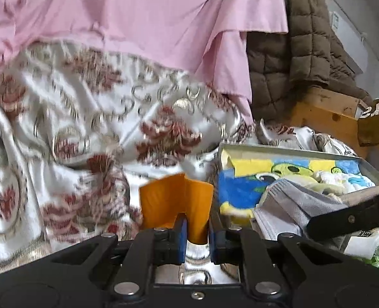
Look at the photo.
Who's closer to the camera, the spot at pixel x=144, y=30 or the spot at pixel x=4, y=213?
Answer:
spot at pixel x=4, y=213
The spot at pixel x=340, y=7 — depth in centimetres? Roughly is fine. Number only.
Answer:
152
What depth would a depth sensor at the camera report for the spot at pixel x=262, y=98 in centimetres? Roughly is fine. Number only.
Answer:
78
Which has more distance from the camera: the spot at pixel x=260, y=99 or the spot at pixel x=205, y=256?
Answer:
spot at pixel x=260, y=99
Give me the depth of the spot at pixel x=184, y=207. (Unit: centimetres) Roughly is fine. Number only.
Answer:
14
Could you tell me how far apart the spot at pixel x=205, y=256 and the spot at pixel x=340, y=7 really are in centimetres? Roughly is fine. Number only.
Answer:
231
